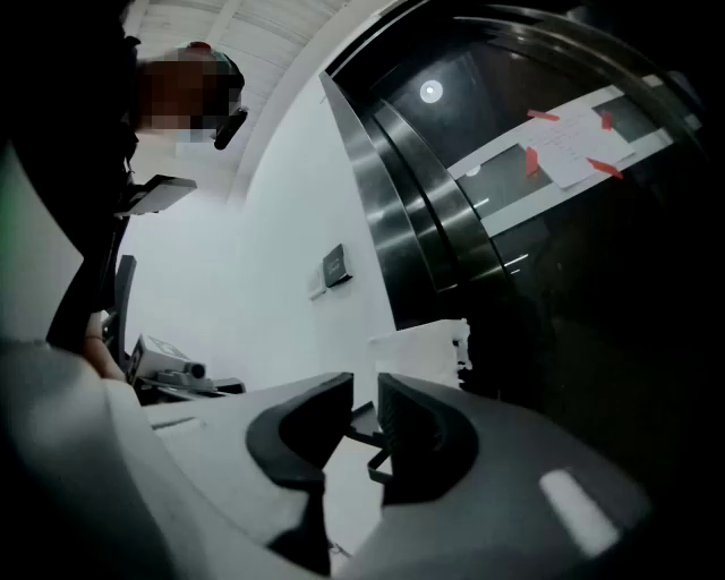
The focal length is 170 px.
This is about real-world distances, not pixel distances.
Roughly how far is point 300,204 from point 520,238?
0.728 meters

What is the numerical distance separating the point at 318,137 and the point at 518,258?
37.42 inches

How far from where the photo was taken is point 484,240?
33.7cm

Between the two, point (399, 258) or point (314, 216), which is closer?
point (399, 258)

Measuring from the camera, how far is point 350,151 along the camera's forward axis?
362 millimetres

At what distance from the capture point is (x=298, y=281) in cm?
55.3

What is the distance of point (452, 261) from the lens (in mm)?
386

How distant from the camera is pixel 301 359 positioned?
49.7cm

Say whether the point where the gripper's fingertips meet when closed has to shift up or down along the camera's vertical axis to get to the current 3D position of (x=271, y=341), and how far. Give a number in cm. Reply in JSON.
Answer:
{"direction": "down", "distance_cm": 17.4}

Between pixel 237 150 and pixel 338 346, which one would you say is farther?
pixel 237 150

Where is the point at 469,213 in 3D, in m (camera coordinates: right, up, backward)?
(0.259, 0.185, -0.361)

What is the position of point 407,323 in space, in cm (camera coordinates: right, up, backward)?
(6.0, -4.9, -23.2)

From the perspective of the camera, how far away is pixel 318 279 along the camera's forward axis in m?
0.460

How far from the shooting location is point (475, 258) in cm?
34.9

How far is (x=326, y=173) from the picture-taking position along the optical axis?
0.543 meters

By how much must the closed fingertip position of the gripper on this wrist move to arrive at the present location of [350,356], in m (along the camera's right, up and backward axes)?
(-0.023, -0.097, -0.255)

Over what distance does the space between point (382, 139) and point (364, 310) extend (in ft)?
2.220

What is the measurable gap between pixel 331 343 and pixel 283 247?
48.0 cm

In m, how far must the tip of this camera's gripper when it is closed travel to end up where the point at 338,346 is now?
0.303

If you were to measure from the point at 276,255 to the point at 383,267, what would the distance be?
0.622 m

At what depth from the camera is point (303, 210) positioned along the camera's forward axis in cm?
60.9

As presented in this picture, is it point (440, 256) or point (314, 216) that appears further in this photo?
point (314, 216)

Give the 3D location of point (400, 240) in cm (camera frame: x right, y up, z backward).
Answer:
(5.5, 7.3, -25.1)

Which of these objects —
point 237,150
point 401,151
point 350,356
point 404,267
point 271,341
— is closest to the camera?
point 404,267

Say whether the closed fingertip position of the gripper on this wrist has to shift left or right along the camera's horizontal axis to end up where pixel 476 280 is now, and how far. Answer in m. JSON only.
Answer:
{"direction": "right", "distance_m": 0.260}

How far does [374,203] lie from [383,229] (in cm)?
6.1

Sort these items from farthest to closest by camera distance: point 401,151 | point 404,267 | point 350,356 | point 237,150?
point 237,150
point 401,151
point 350,356
point 404,267
